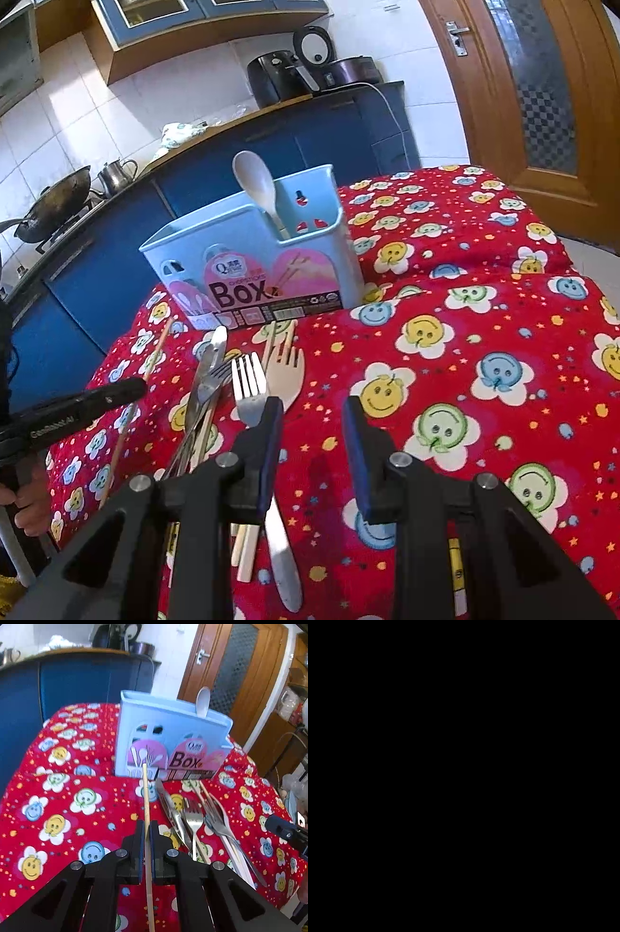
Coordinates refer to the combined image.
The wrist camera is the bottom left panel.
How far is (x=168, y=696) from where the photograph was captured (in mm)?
1380

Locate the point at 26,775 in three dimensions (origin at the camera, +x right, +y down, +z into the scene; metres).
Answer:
(-0.194, -0.007, 0.161)

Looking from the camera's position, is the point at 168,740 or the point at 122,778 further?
the point at 122,778

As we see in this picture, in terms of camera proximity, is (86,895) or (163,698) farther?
(163,698)

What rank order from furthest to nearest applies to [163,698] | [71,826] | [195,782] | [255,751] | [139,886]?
[255,751]
[195,782]
[163,698]
[71,826]
[139,886]

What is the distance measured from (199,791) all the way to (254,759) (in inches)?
53.12

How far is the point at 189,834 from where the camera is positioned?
16.4cm

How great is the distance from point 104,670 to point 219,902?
0.933m

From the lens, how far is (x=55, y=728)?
0.850 ft

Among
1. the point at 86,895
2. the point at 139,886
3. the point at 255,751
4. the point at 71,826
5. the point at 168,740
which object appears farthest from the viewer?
the point at 255,751

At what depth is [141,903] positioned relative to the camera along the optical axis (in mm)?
102

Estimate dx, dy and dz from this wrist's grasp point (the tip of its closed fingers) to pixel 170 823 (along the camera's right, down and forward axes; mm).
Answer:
(26, 14, 46)

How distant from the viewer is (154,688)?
1.359 metres

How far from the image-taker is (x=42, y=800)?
149 mm

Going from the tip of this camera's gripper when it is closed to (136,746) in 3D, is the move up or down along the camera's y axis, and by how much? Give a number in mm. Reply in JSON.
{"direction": "up", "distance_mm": 81}

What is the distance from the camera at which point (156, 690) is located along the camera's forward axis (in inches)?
53.88

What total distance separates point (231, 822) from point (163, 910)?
15.6cm

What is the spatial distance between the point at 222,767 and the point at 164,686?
136.0 cm

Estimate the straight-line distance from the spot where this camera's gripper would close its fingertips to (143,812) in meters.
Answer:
0.050

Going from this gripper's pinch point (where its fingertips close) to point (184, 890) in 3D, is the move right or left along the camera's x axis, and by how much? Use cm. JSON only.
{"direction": "right", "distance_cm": 2.0}

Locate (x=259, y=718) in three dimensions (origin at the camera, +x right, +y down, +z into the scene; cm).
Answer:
(108.2, -63.2, 112.3)

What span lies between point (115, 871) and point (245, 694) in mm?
1613

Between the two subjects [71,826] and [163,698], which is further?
[163,698]

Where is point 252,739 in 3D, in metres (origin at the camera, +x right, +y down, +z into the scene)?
(1.035, -0.421, 1.254)

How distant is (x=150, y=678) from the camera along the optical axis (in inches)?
47.12

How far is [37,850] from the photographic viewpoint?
4.18 inches

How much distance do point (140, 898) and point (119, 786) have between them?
0.143m
